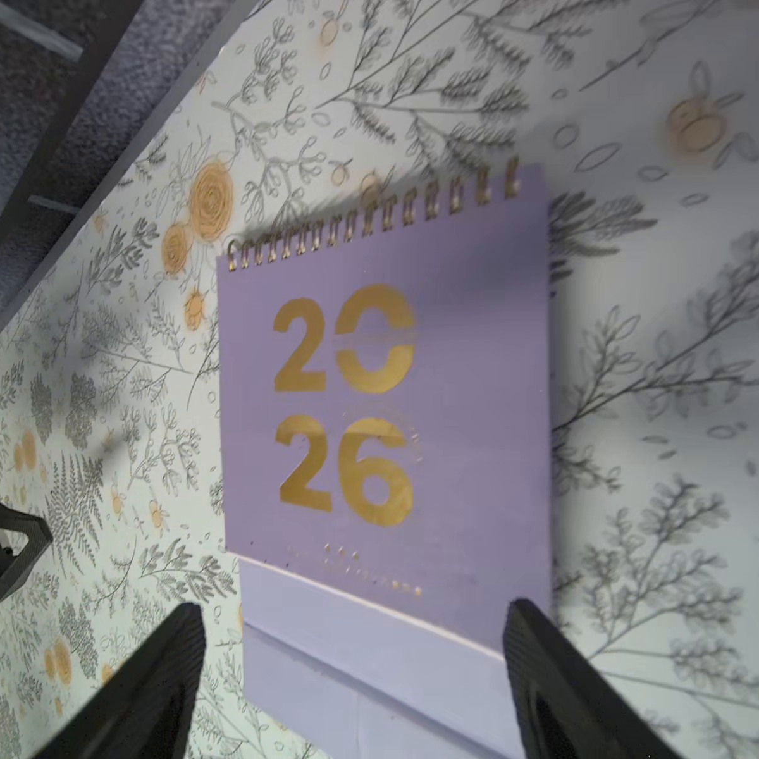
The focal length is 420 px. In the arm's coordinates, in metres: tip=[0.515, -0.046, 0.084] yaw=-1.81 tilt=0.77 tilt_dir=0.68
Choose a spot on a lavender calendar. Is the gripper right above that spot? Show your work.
Lavender calendar: pixel (387, 309)
Where the gripper would land: (452, 547)
Error right in the image ≈ -0.023 m
Error up in the image ≈ 0.073 m
Image right, in the arm's axes = (cos(yaw), sin(yaw)) = (cos(-1.81), sin(-1.81)) = (-0.237, -0.972)
Image up, in the arm's axes = (-sin(yaw), cos(yaw)) = (0.972, -0.237)
Move = error right · image right + error up · image up = -0.023 · (-0.237, -0.972) + 0.073 · (0.972, -0.237) = (0.076, 0.005) m
Target = tip + move = (0.515, -0.046) + (0.076, 0.005) = (0.591, -0.041) m
Length of the move = √(0.076² + 0.005²) = 0.076 m
Lined up (within 0.02 m)? 0.076 ≥ 0.02, so no
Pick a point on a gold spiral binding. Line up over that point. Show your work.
Gold spiral binding: pixel (307, 233)
Where the gripper would land: (452, 547)
Error right in the image ≈ -0.061 m
Error up in the image ≈ 0.103 m
Image right, in the arm's axes = (cos(yaw), sin(yaw)) = (cos(-1.81), sin(-1.81)) = (-0.237, -0.972)
Image up, in the arm's axes = (-sin(yaw), cos(yaw)) = (0.972, -0.237)
Move = error right · image right + error up · image up = -0.061 · (-0.237, -0.972) + 0.103 · (0.972, -0.237) = (0.115, 0.035) m
Target = tip + move = (0.515, -0.046) + (0.115, 0.035) = (0.630, -0.011) m
Length of the move = √(0.115² + 0.035²) = 0.120 m
Lined up before the move (within 0.02 m)? 0.120 ≥ 0.02, so no
